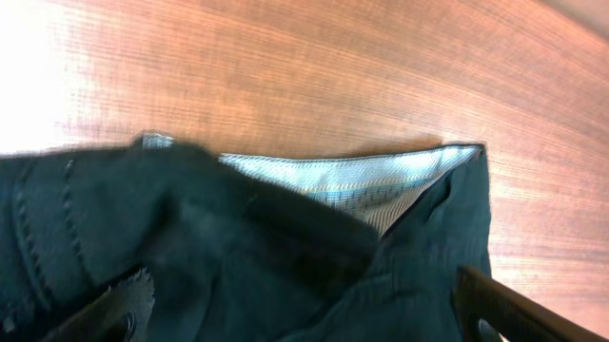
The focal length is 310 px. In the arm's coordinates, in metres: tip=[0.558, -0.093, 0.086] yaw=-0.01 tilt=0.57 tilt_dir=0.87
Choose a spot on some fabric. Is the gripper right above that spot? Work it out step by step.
Fabric: pixel (276, 267)
Spot straight below the gripper: (243, 225)
Gap right in the picture ≈ 0.021 m
Gap up in the picture ≈ -0.028 m
Picture right, in the arm's axes = (cos(yaw), sin(yaw)) = (cos(-0.01), sin(-0.01)) = (1.000, -0.010)
Picture up, in the arm's axes = (-sin(yaw), cos(yaw)) = (0.010, 1.000)
Move = gap right × picture right + gap up × picture up = 0.021 × (1.000, -0.010) + (-0.028) × (0.010, 1.000) = (0.021, -0.028) m
New position = tip + move = (0.558, -0.093) + (0.021, -0.028) = (0.579, -0.121) m
Length of the move = √(0.021² + (-0.028)²) = 0.035 m
Lined up (within 0.02 m)? 0.035 ≥ 0.02, so no
